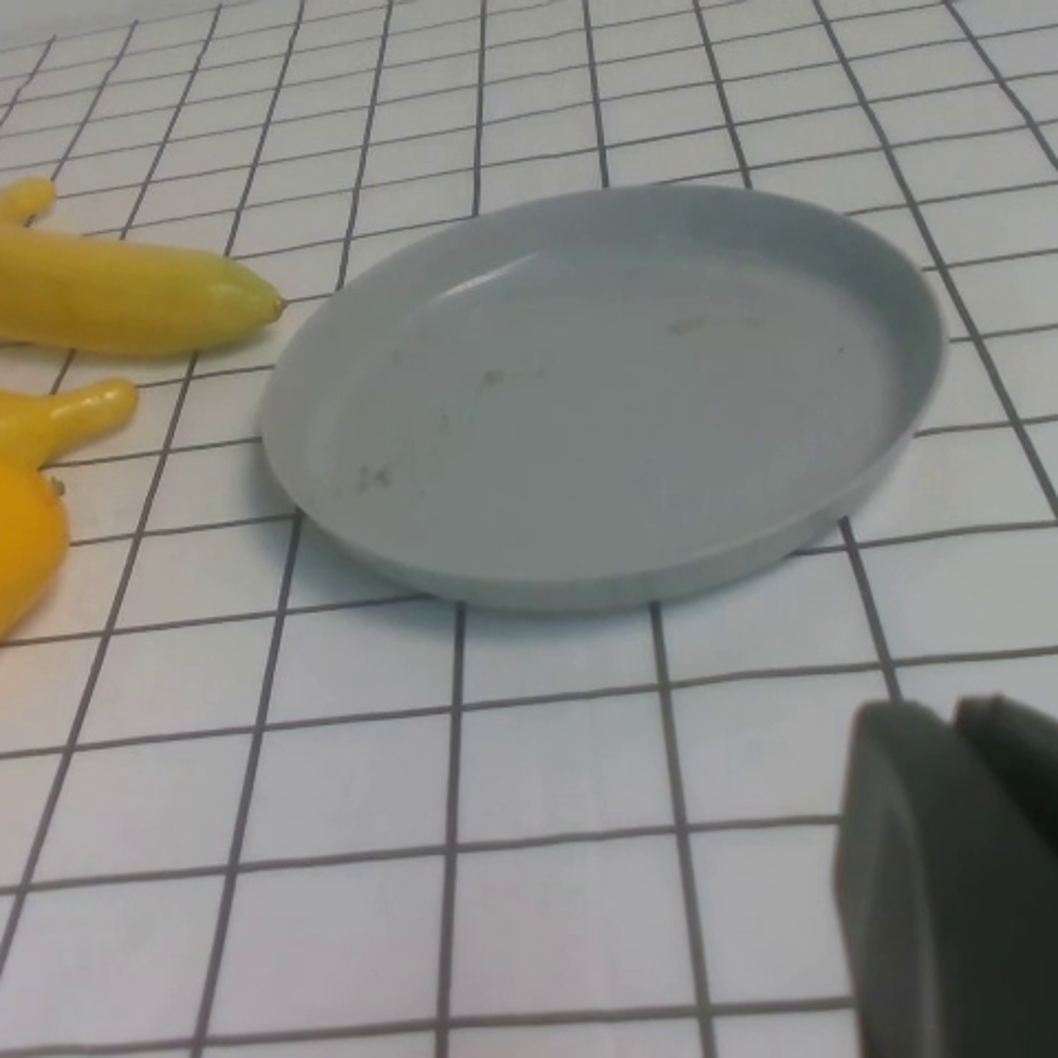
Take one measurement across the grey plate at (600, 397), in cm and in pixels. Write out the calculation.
True span ≈ 18.4 cm
Opposite edges: (269, 457), (942, 339)
Apparent span = √((942 − 269)² + (457 − 339)²) = 683 px
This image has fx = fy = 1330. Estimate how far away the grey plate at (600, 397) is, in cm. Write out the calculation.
Depth = focal length × true span ÷ apparent span = 1330 × 18.4 ÷ 683 = 35.8 cm
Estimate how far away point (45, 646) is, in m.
0.36
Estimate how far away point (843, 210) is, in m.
0.44
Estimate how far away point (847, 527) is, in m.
0.33
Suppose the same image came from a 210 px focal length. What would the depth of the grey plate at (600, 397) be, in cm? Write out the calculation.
Depth = focal length × true span ÷ apparent span = 210 × 18.4 ÷ 683 = 5.7 cm
